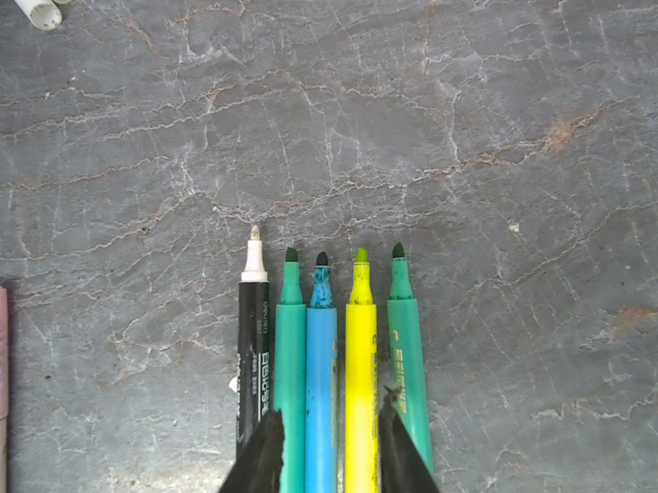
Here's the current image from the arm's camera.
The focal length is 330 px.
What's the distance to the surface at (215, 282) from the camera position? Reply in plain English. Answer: The surface at (215, 282) sits 173 millimeters from the camera.
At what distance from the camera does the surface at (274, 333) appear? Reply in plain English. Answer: As far as I can tell, the surface at (274, 333) is 170 millimeters from the camera.
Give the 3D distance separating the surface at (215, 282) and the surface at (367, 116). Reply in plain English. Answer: The Euclidean distance from the surface at (215, 282) to the surface at (367, 116) measures 118 millimeters.
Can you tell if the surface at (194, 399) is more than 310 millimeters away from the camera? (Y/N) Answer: N
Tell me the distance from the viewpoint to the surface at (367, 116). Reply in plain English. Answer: The camera depth at the surface at (367, 116) is 185 millimeters.
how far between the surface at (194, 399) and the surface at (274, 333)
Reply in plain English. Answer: As the crow flies, the surface at (194, 399) to the surface at (274, 333) is 49 millimeters.
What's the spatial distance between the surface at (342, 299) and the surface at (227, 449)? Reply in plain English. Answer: The vector from the surface at (342, 299) to the surface at (227, 449) has a length of 88 millimeters.
